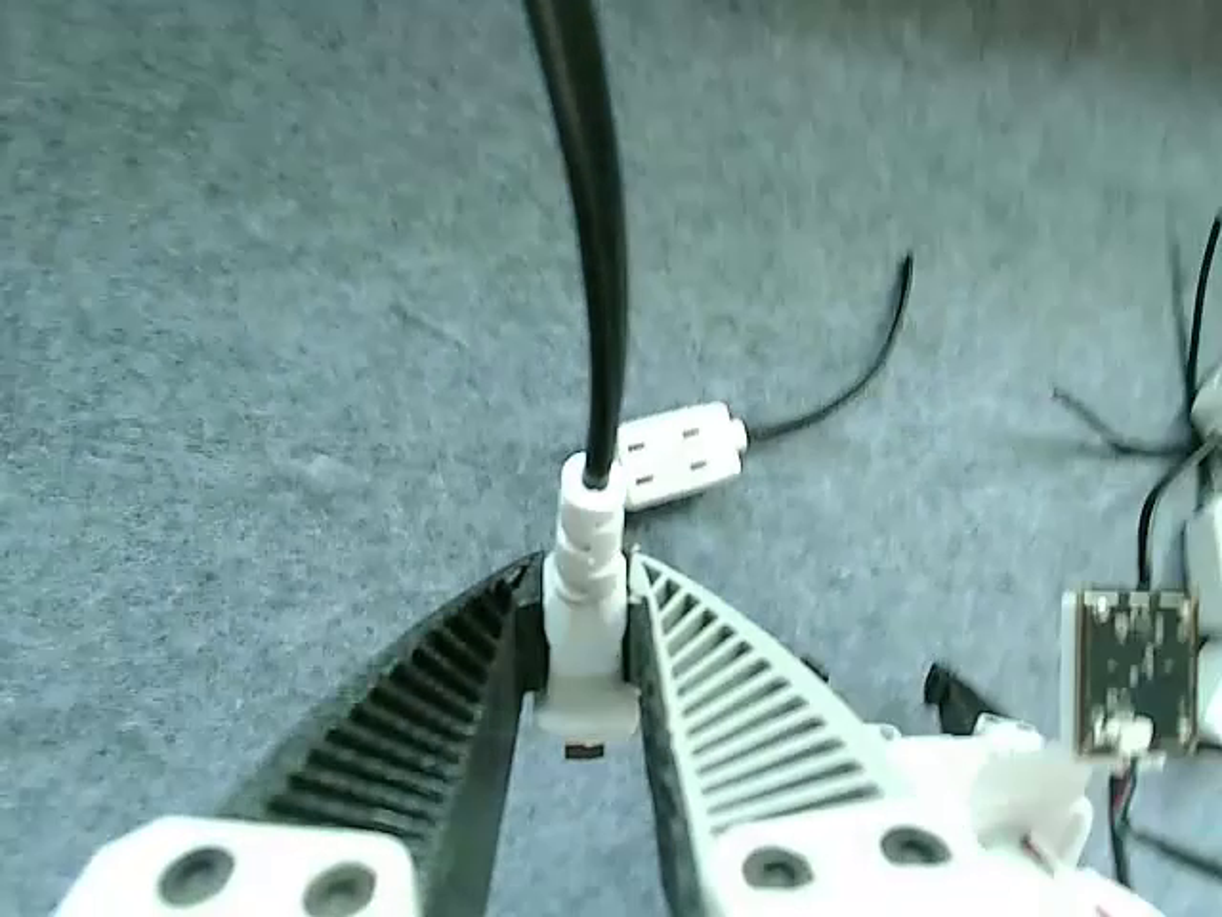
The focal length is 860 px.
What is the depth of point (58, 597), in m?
0.268
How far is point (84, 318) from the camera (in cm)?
28.2
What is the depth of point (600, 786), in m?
0.308
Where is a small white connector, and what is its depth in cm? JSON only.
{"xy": [676, 453], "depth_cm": 31.4}
